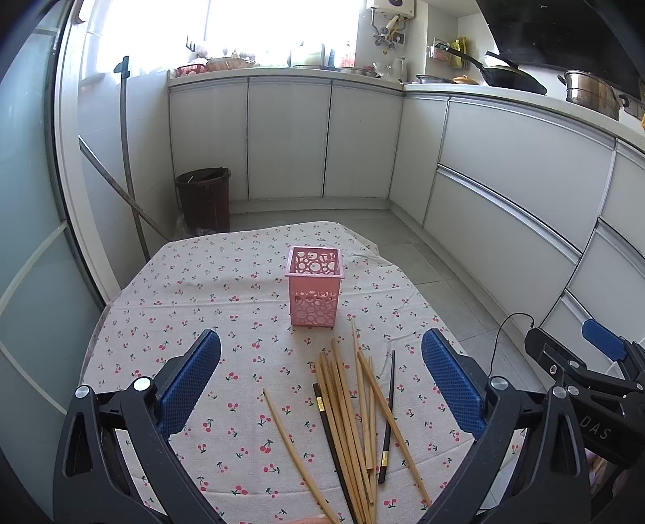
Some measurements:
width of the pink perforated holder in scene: 69 millimetres
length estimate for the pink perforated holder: 123 millimetres
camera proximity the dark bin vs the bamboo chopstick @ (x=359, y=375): the bamboo chopstick
